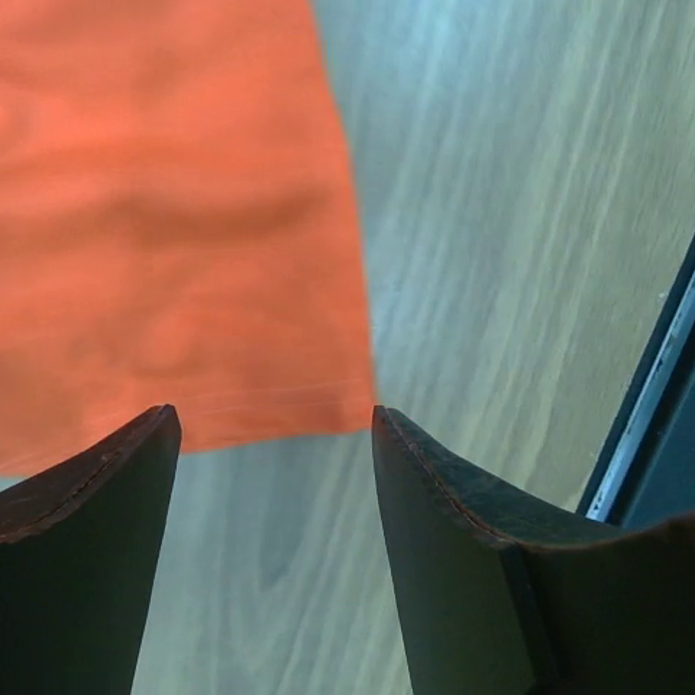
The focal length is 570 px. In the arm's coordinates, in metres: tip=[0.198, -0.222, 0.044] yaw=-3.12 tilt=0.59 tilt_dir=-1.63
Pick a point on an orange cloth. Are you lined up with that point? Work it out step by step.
Orange cloth: pixel (94, 210)
Where the gripper would land: (272, 375)
Error right in the picture ≈ -0.049 m
Error up in the picture ≈ 0.052 m
Picture right, in the arm's axes = (cos(yaw), sin(yaw)) = (cos(-3.12), sin(-3.12)) = (-1.000, -0.022)
Picture up, in the arm's axes = (-sin(yaw), cos(yaw)) = (0.022, -1.000)
Move = error right · picture right + error up · picture up = -0.049 · (-1.000, -0.022) + 0.052 · (0.022, -1.000) = (0.050, -0.051) m
Goal = tip + move = (0.198, -0.222) + (0.050, -0.051) = (0.248, -0.273) m
Distance to move = √(0.050² + (-0.051)²) = 0.071 m
Lined up (within 0.02 m)? 0.071 ≥ 0.02, so no
